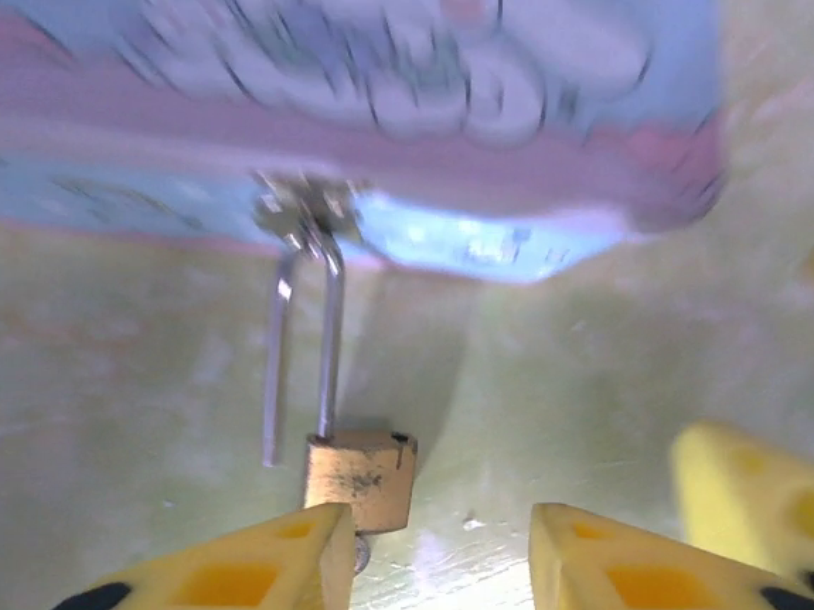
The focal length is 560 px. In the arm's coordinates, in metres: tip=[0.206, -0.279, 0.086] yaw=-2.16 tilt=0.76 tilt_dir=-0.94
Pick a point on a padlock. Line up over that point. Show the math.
Padlock: at (364, 470)
Going straight down, the gripper lands at: (375, 473)
Gap right in the picture ~ -0.003 m
Gap up in the picture ~ 0.001 m
Picture right, in the arm's axes = (cos(yaw), sin(yaw)) = (cos(-2.16), sin(-2.16)) = (-0.556, -0.831)
Picture up, in the arm's axes = (-sin(yaw), cos(yaw)) = (0.831, -0.556)
Move = gap right * picture right + gap up * picture up = -0.003 * (-0.556, -0.831) + 0.001 * (0.831, -0.556) = (0.002, 0.002) m
Target = tip + move = (0.206, -0.279) + (0.002, 0.002) = (0.208, -0.277) m
Distance to move = sqrt(0.002**2 + 0.002**2) = 0.003 m
Lined up already (within 0.02 m)? 0.003 < 0.02, so yes
